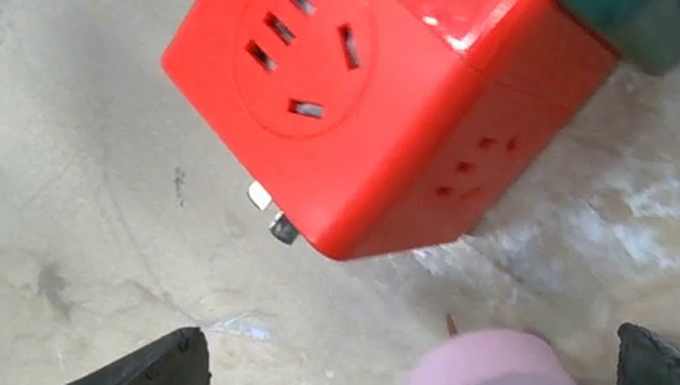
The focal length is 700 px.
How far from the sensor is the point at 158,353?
12.5 cm

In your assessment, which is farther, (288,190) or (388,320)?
(388,320)

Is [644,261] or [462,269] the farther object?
[462,269]

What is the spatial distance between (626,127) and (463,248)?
0.050 meters

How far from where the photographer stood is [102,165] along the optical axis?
251 millimetres

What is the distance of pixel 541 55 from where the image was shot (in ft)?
0.387

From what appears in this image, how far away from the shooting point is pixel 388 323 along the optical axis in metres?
0.187

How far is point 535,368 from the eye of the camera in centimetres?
13.2

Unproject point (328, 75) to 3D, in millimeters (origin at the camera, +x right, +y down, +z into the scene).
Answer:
(-2, -20, 123)

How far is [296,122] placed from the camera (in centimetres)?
12.8

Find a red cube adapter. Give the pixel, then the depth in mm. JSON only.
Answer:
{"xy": [369, 58], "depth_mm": 119}

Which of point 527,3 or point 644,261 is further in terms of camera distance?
point 644,261

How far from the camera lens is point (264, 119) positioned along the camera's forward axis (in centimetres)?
13.2

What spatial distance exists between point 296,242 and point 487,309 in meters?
0.062

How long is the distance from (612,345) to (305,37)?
3.80 inches

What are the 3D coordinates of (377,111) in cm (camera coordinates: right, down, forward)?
(0.7, -1.4, 11.8)

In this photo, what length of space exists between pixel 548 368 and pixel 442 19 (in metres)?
0.071

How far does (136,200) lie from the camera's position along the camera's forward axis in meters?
0.242
